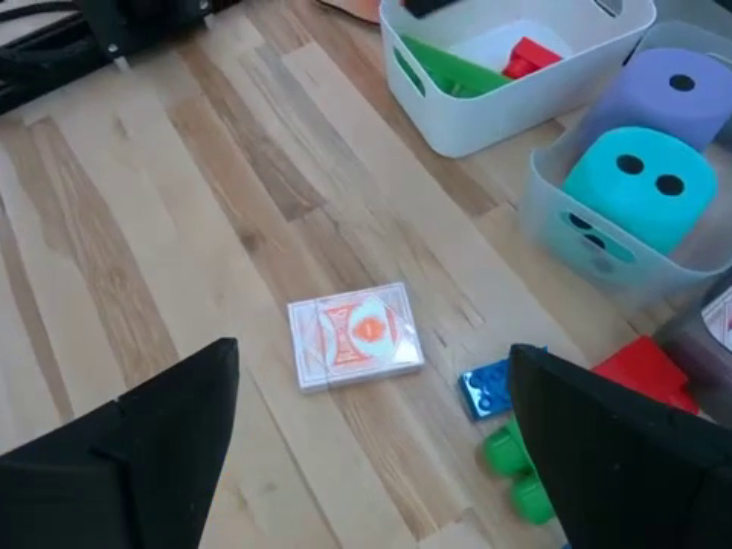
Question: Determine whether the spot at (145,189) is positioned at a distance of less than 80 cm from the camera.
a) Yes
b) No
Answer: a

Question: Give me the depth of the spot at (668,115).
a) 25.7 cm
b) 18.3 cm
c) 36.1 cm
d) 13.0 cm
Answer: c

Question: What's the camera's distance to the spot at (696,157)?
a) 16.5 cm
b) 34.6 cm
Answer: b

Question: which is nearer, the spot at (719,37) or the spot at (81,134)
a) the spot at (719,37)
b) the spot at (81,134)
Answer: a

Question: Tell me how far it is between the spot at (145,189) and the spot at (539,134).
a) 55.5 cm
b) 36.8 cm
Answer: b

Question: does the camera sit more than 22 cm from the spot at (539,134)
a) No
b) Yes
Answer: b

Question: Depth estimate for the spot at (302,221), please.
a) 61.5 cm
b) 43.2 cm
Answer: b

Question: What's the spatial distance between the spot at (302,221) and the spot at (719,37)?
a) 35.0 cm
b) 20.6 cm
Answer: a

